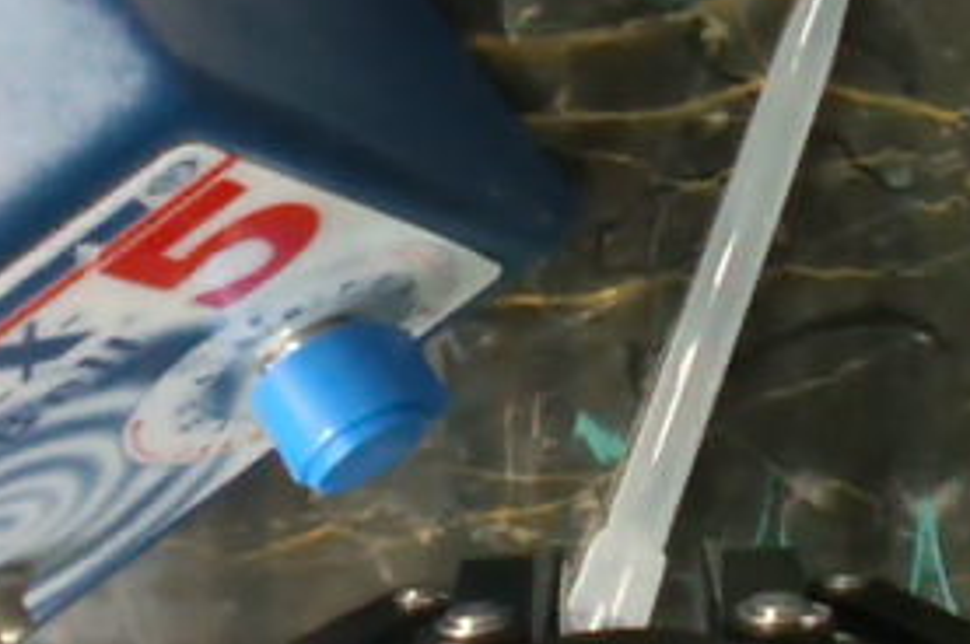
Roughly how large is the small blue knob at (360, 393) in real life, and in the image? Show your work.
True size ≈ 2.2 cm
Endpoints: (273, 444), (422, 358)
Apparent size = √((422 − 273)² + (444 − 358)²) = 172 px
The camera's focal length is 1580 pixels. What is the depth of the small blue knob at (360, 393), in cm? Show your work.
Depth = focal length × true size ÷ apparent size = 1580 × 2.2 ÷ 172 = 20.2 cm
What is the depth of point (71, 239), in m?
0.154
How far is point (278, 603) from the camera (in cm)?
29.0
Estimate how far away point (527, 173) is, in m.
0.254
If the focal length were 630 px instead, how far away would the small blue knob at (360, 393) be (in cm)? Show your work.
Depth = focal length × true size ÷ apparent size = 630 × 2.2 ÷ 172 = 8.1 cm
